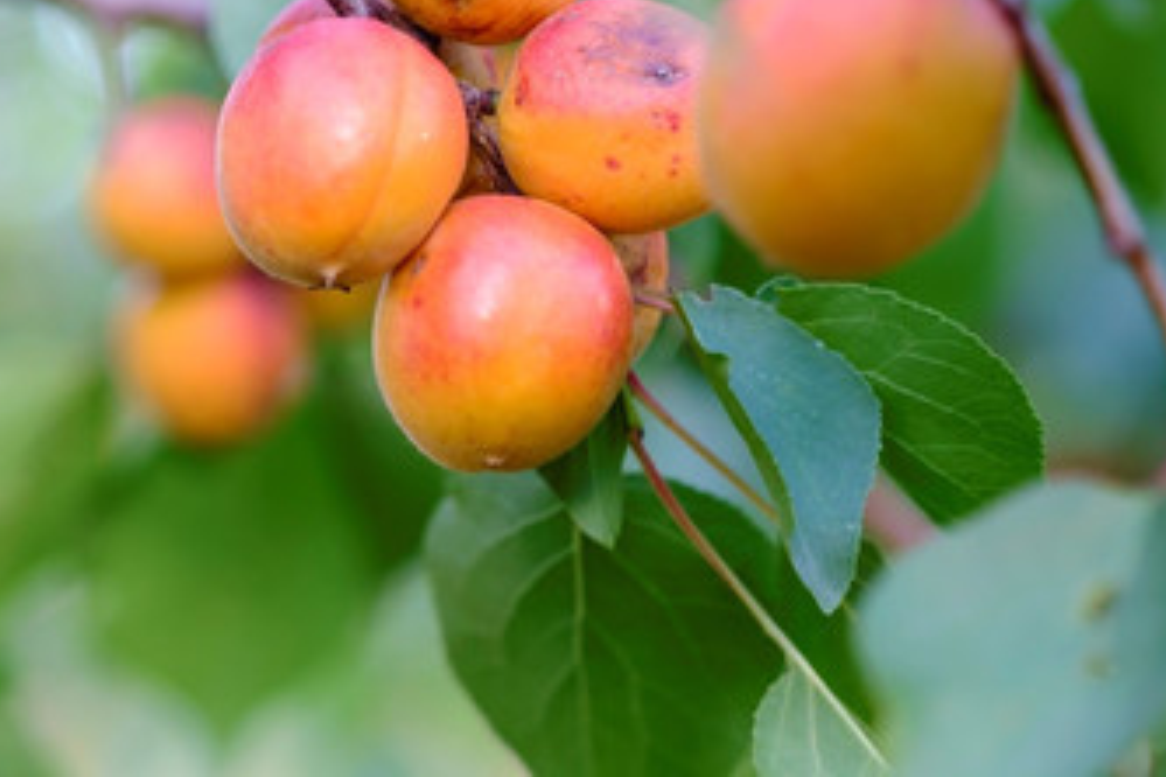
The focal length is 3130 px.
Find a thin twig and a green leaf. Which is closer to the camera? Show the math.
Thin twig: at (751, 600), depth ≈ 54.3 cm
Green leaf: at (796, 428), depth ≈ 49.1 cm
Compare the depths: 49.1 < 54.3
Closer: green leaf
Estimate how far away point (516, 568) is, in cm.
57.3
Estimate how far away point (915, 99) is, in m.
0.416
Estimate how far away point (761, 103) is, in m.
0.423
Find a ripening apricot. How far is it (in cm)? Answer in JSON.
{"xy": [852, 103], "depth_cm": 41.7}
